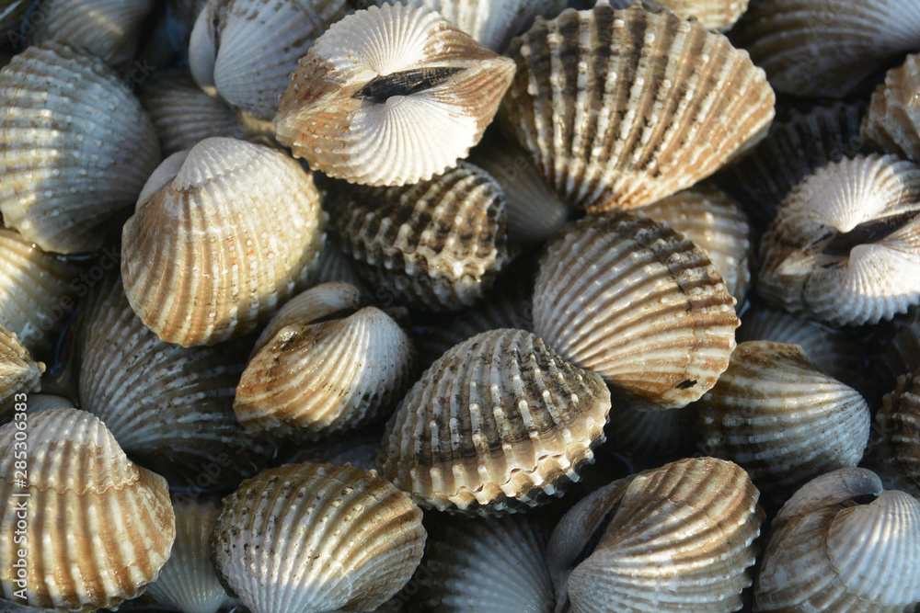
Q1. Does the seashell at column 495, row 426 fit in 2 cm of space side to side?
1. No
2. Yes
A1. 1

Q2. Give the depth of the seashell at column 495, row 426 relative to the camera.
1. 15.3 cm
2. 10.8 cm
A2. 1

